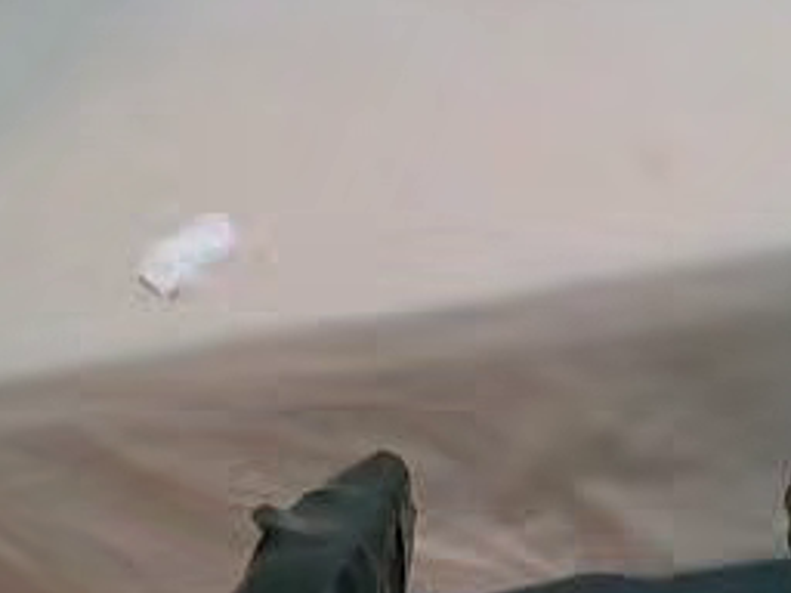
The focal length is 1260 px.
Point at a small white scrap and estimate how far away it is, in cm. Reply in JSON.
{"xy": [199, 245], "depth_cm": 82.4}
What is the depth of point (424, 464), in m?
0.789
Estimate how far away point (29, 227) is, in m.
0.873
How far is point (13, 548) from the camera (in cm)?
79.9
